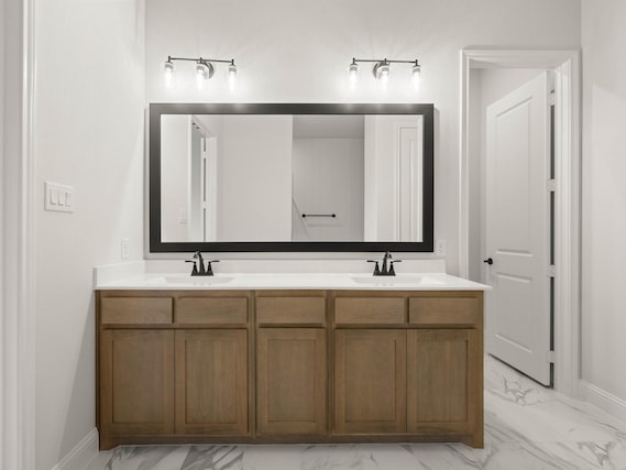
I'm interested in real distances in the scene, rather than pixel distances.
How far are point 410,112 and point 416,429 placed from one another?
6.21ft

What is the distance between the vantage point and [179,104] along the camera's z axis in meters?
2.58

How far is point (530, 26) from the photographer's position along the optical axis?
2.70 meters

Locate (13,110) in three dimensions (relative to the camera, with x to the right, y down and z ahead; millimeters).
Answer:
(-1123, -467, 1447)

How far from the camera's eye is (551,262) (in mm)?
2878

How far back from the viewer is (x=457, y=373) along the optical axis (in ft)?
6.77

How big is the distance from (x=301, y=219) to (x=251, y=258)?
1.38 feet

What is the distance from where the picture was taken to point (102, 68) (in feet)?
6.67

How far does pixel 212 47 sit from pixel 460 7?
1.67m

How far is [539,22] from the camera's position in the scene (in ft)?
8.88

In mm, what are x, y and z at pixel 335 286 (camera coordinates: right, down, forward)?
(112, 268, 2056)

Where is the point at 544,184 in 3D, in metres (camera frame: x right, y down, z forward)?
(1.67, -0.37, 2.93)

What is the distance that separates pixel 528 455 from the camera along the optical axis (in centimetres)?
205

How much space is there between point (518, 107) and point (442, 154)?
1.10 metres

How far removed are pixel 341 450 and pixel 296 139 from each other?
1846mm

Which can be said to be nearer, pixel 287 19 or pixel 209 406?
pixel 209 406

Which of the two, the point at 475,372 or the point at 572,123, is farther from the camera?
the point at 572,123

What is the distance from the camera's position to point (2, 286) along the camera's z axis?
144cm

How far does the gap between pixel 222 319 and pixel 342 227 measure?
3.30 ft

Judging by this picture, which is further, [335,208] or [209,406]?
[335,208]

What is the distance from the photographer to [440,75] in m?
2.66
